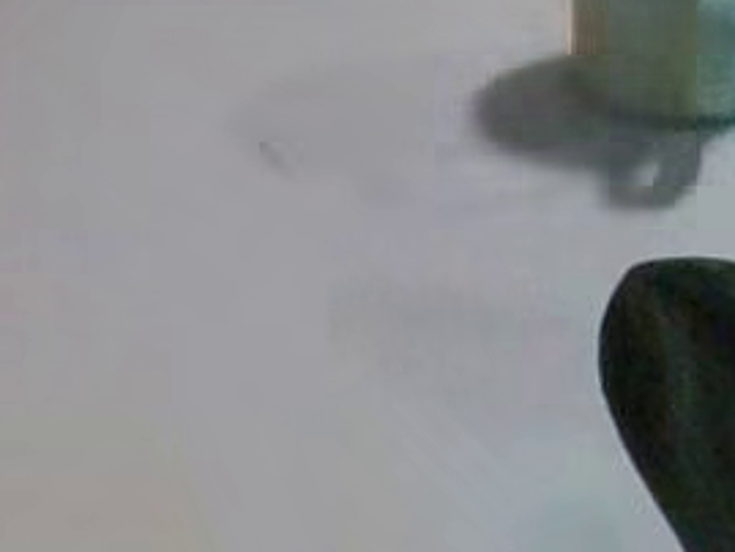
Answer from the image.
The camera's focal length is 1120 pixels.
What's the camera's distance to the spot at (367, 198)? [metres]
I'd estimate 0.37 m.

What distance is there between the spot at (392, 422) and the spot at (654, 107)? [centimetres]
Just about 16 cm.

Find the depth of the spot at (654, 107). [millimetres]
386 mm or so.

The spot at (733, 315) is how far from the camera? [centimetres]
The camera is 9 cm from the spot at (733, 315).

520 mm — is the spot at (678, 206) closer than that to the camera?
yes

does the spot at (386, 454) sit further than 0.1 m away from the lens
yes

